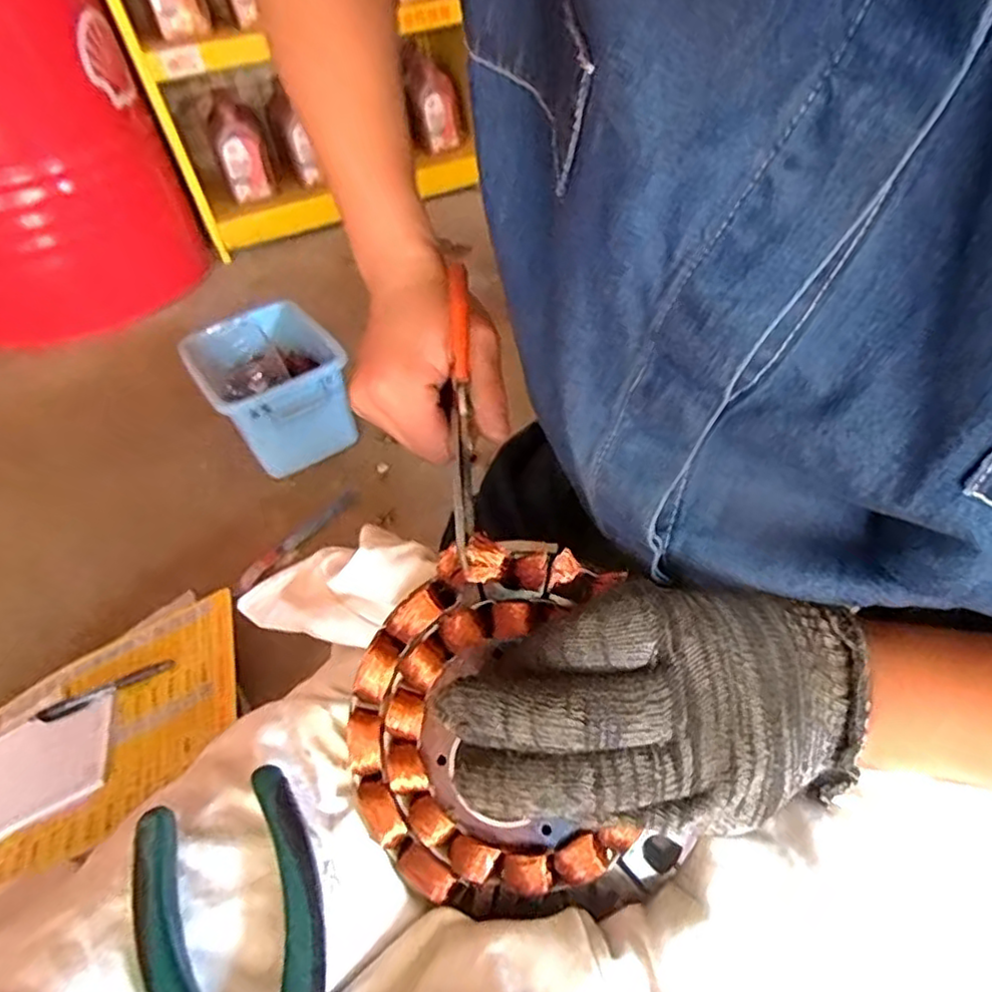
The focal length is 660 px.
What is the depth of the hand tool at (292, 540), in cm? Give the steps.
Edge pixels: (235, 592), (357, 494)
Real span across the view ≈ 21.7 cm
Apparent span = √((357 − 235)² + (592 − 494)²) = 156 px
Depth = focal length × real span / apparent span = 660 × 21.7 / 156 = 91.8 cm
